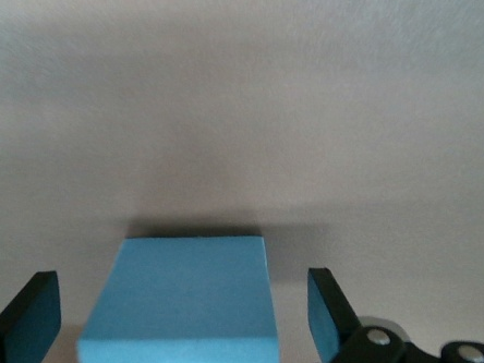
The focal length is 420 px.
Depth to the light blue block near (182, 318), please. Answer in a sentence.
The camera sees the light blue block near (182, 318) at a depth of 12.6 cm.
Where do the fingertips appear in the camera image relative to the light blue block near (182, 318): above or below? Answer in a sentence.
In the camera image, the fingertips are above the light blue block near (182, 318).
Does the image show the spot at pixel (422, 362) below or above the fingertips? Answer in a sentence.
In the image, the spot at pixel (422, 362) is below the fingertips.
